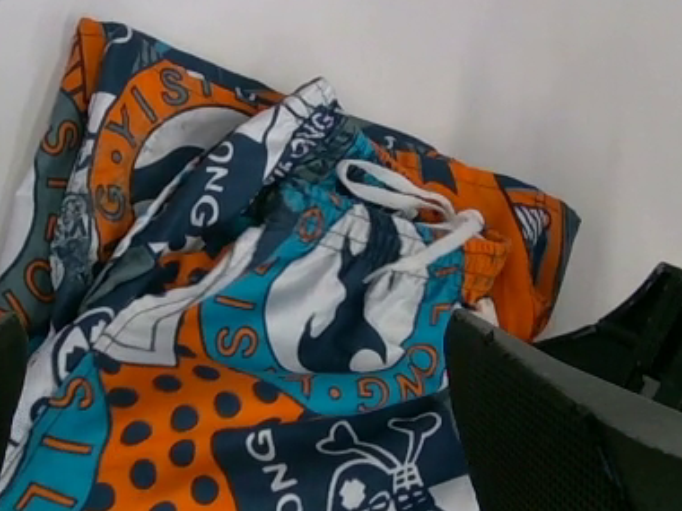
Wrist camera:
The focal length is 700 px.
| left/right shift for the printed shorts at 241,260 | 4mm to the right |
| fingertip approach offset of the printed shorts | 130mm |
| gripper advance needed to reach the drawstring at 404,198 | 188mm |
